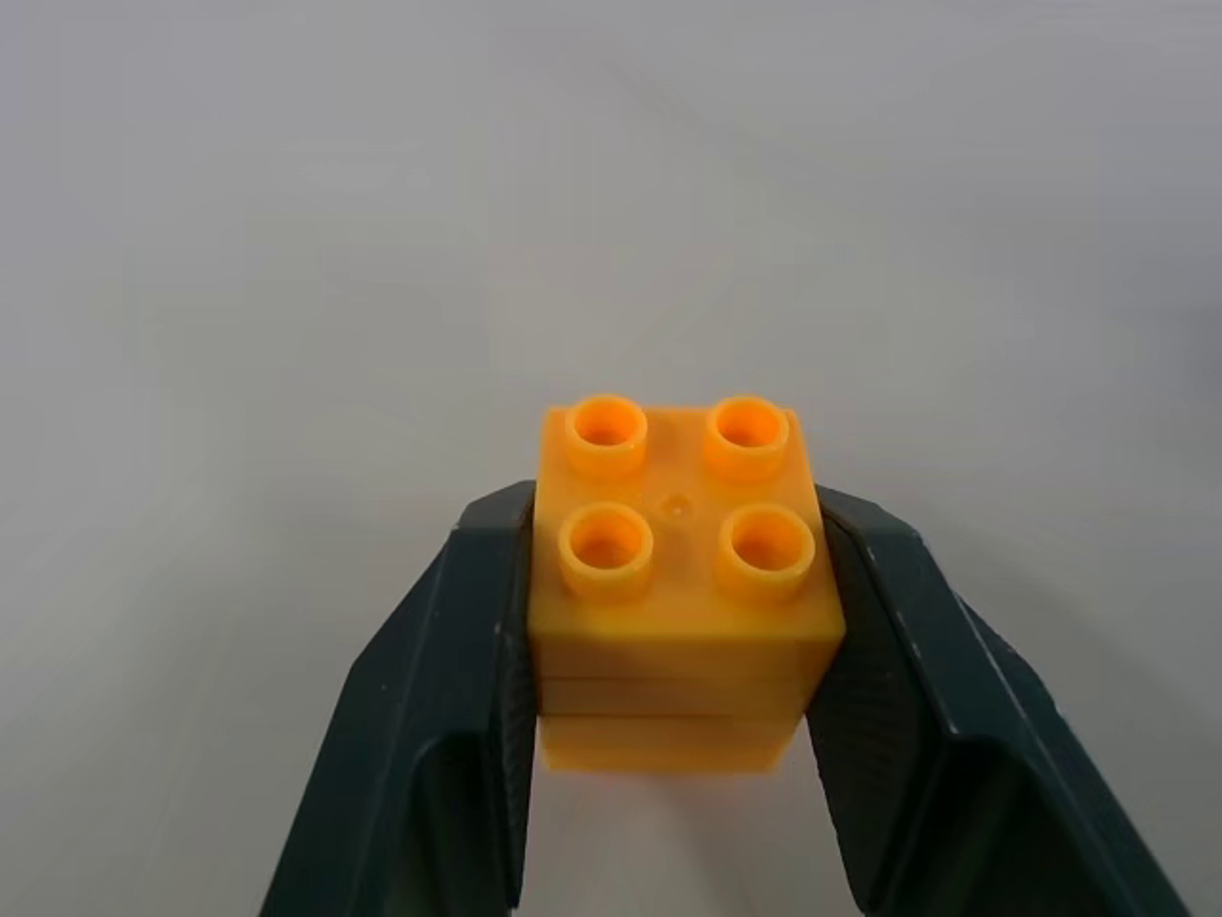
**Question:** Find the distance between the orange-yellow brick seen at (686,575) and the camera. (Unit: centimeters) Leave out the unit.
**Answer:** 7.7

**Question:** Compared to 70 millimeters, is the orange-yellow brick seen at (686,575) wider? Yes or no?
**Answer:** No

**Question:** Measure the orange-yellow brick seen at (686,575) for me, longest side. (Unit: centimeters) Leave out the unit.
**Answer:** 4.6

